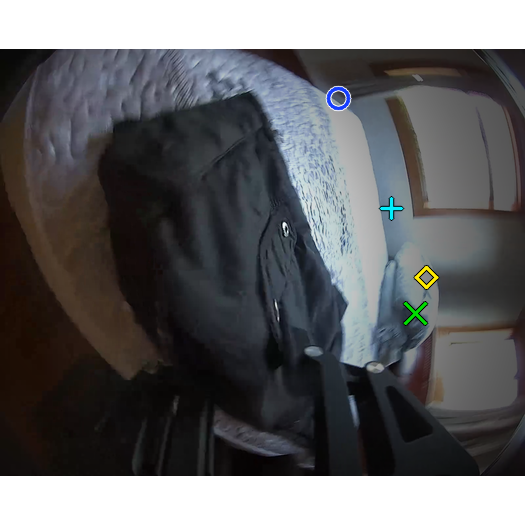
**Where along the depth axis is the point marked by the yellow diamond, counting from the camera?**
Estimated at 1.28 m.

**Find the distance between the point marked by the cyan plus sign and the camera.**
I'd estimate 1.90 m.

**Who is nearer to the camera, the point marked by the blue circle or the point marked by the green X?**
Pretty sure it's the point marked by the green X.

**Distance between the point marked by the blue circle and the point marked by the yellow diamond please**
Around 1.93 m, point to point.

